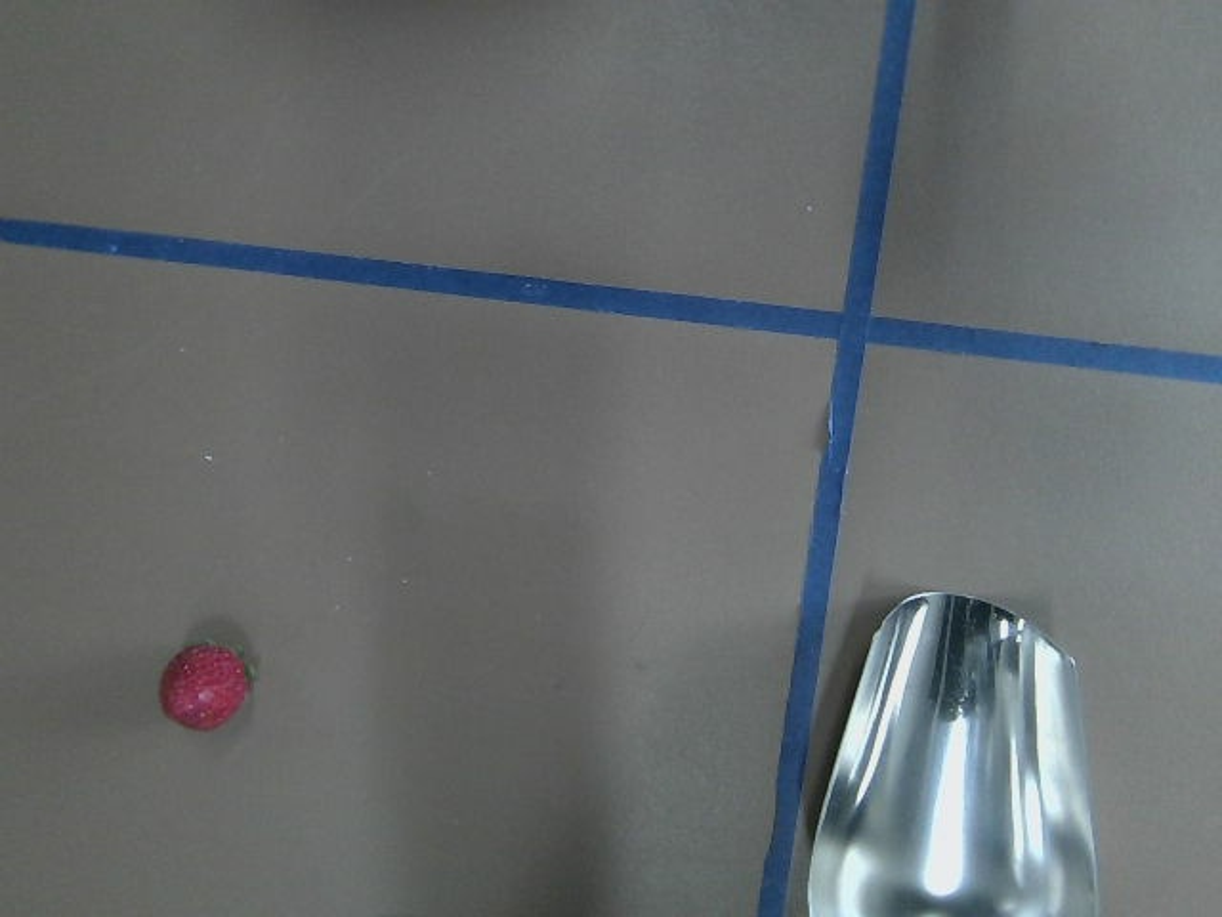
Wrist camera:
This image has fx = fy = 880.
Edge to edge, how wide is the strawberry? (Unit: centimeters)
3.0 cm
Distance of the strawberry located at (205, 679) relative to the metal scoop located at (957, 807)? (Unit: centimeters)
28.0 cm
